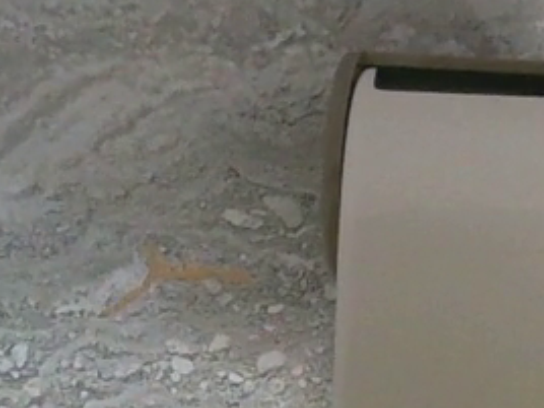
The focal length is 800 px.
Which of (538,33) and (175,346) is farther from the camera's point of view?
(175,346)

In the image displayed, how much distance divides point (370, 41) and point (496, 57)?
1.5cm

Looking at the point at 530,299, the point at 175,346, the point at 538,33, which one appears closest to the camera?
the point at 530,299

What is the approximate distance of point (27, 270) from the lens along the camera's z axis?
0.380 feet

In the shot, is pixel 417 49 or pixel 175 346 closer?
pixel 417 49

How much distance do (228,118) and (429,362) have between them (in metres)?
0.046

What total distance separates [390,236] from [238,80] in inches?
1.51

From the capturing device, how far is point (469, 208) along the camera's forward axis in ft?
0.221

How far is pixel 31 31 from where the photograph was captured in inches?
4.00

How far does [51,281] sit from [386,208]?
0.062 meters

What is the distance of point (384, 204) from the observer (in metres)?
0.069

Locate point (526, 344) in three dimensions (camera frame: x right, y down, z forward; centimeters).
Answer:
(2.2, 1.2, 6.7)

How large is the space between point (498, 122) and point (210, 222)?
0.159 feet

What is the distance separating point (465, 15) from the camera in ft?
0.302

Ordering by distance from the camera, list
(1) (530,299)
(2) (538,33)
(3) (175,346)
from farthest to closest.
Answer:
(3) (175,346) > (2) (538,33) > (1) (530,299)

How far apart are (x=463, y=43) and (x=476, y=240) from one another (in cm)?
3.5

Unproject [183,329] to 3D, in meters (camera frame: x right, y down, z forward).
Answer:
(-0.012, 0.018, 0.116)

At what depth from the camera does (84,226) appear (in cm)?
11.2

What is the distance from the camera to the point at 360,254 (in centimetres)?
7.0

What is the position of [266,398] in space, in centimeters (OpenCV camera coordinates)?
(0.0, 2.8, 12.0)

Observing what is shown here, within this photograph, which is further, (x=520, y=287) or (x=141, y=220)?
(x=141, y=220)

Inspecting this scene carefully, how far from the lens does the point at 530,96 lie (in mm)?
74

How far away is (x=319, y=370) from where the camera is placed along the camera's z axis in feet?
0.381
